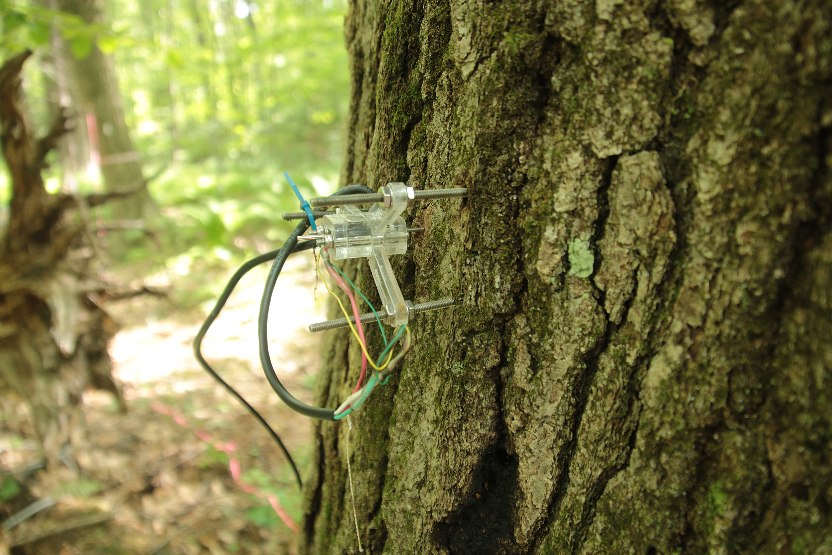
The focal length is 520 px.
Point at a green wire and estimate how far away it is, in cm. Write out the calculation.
Location: (375, 374)
Edge pixels: (338, 419), (402, 326)
Apparent size = √((402 - 338)² + (419 - 326)²) = 113 px
Physical size ≈ 7.0 cm
Distance = focal length × physical size / apparent size = 520 × 7.0 / 113 = 32.2 cm
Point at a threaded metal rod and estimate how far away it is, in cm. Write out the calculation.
Location: (381, 197)
Edge pixels: (310, 202), (466, 192)
Apparent size = √((466 - 310)² + (202 - 192)²) = 156 px
Physical size ≈ 9.2 cm
Distance = focal length × physical size / apparent size = 520 × 9.2 / 156 = 30.7 cm
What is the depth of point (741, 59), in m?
0.252
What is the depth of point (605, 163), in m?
0.289
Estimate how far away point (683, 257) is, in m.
0.277
